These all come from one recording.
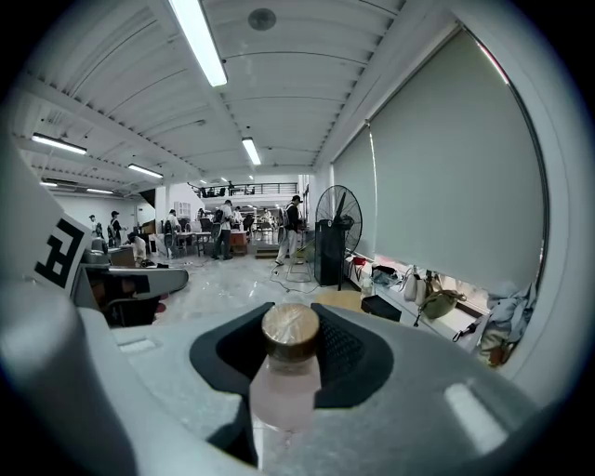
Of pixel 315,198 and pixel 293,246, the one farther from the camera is pixel 315,198.
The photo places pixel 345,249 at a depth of 1.39 metres.
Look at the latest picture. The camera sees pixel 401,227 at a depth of 1.33 metres.
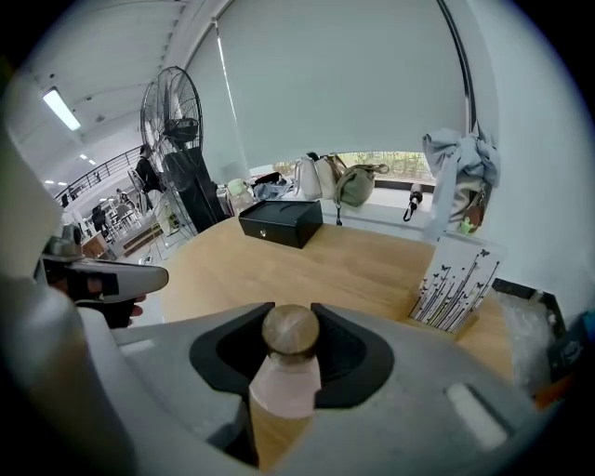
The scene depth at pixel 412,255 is 0.26 metres.
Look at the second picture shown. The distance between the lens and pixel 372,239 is 0.33 metres.
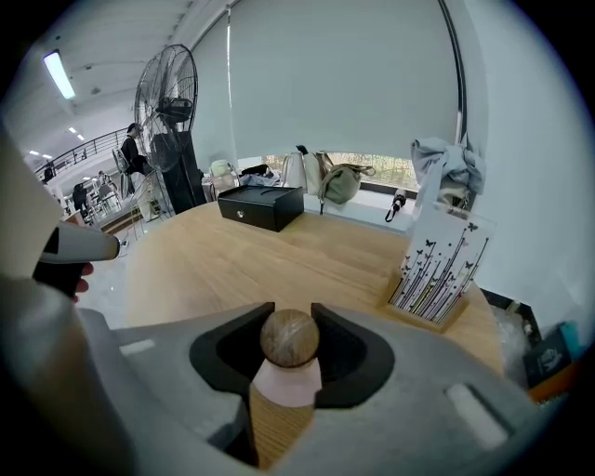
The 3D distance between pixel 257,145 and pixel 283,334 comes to 1.35 metres.
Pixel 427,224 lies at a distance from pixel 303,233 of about 0.25 metres.
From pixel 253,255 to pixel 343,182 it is 0.57 metres.
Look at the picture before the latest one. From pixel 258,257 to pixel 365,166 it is 0.72 metres.
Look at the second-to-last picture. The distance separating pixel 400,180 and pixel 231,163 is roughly 1.66 metres.
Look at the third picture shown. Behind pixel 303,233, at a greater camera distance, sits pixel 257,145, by 0.75 metres.
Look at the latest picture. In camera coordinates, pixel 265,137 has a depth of 1.00 metres.
